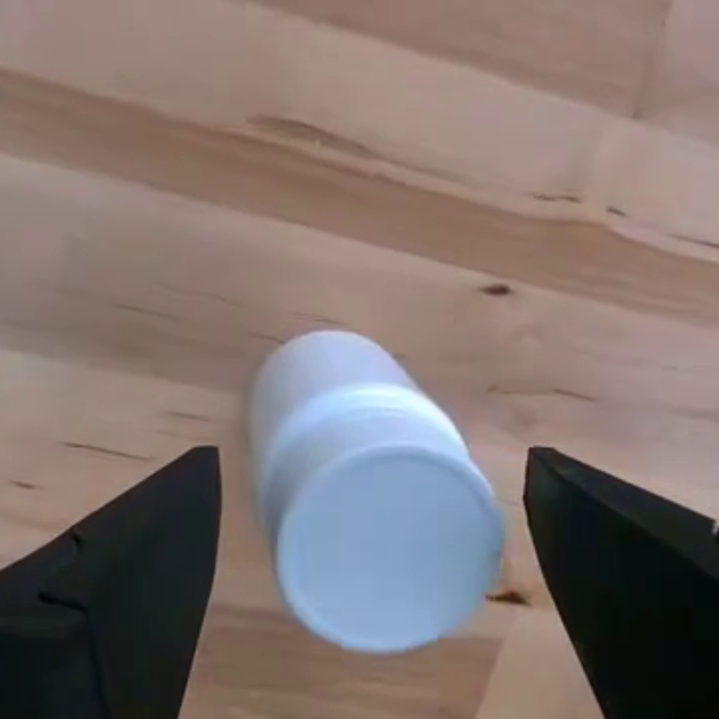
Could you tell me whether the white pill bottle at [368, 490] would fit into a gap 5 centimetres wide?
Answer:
Yes.
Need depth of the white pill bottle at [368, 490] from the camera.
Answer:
0.092 metres.
